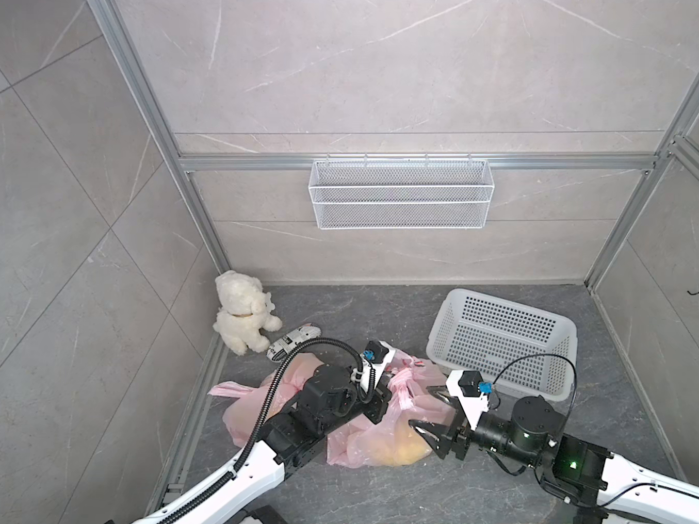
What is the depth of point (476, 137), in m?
0.909
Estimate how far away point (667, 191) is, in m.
0.950
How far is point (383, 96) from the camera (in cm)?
83.3
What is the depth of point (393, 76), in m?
0.802
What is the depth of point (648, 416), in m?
0.995
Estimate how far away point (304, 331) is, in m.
1.065
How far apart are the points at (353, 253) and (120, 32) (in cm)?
69.8
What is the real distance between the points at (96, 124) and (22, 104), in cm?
14.9
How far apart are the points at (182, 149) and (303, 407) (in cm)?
75.9
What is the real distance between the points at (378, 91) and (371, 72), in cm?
4.0
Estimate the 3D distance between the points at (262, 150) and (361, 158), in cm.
24.8
